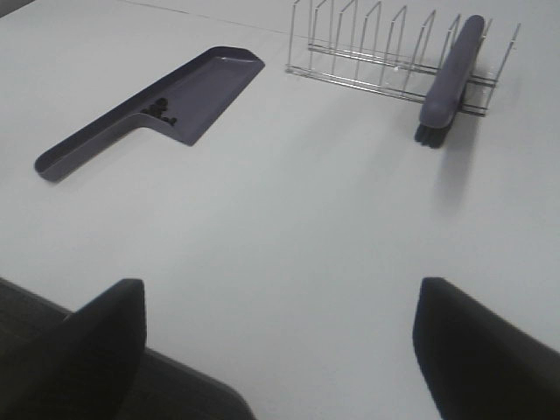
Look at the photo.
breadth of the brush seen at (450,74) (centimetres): 4
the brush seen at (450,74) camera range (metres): 0.47
